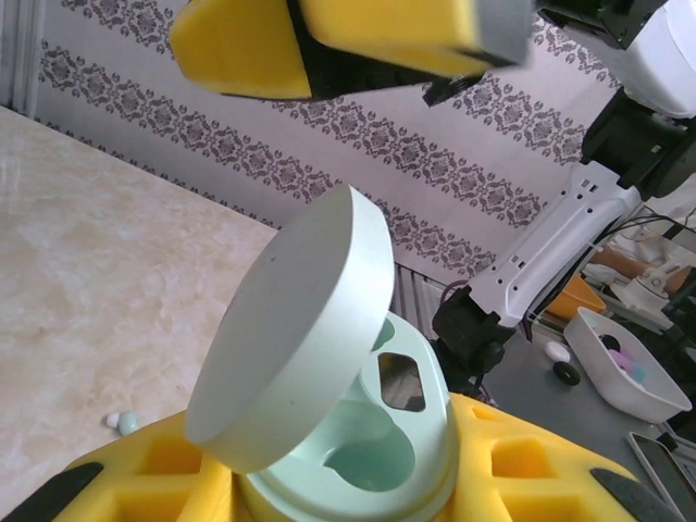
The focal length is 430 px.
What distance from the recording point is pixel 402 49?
10.5 cm

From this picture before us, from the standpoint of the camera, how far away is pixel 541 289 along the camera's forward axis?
1.541ft

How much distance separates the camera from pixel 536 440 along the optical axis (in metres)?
0.070

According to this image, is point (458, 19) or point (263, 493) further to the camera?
point (458, 19)

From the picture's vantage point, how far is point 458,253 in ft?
2.718

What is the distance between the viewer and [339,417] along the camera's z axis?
7.4 cm

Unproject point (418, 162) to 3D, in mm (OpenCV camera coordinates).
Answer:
(135, -178, 749)

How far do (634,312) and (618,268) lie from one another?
16.4 cm

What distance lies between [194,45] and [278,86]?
0.038 meters

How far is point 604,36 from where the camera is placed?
0.254m

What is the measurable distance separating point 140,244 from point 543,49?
2.156ft

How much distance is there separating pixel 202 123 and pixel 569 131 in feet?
2.046

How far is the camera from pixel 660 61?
1.010 feet

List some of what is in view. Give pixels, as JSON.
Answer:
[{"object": "lid", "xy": [294, 326]}]

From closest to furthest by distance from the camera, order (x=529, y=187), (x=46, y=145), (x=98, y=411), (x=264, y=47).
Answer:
(x=264, y=47) < (x=98, y=411) < (x=46, y=145) < (x=529, y=187)

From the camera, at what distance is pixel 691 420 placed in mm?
776

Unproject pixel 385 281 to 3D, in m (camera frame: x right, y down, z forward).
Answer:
(0.006, 0.002, 0.062)

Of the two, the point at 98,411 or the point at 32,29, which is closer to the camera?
the point at 98,411
